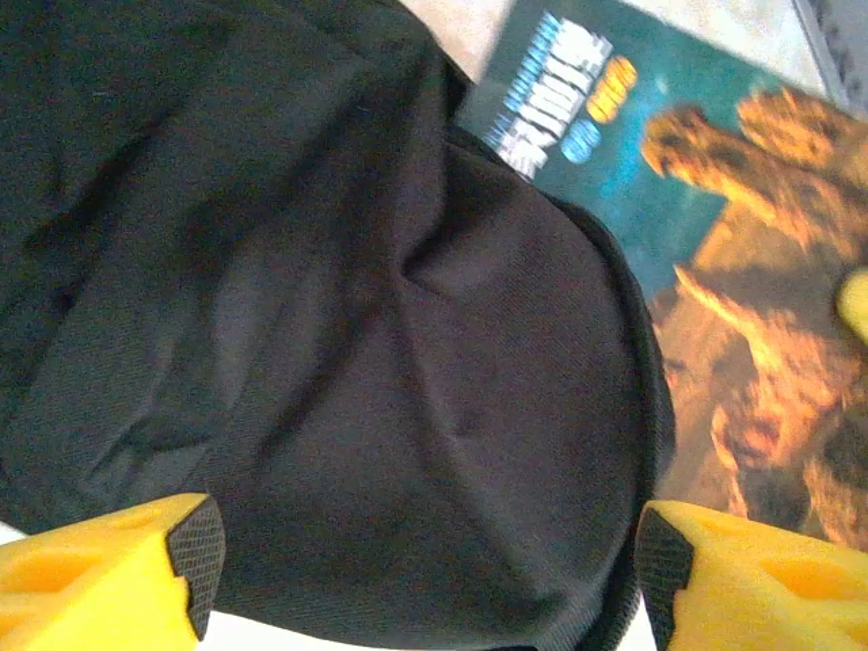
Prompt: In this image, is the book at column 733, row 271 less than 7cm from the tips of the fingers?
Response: Nope.

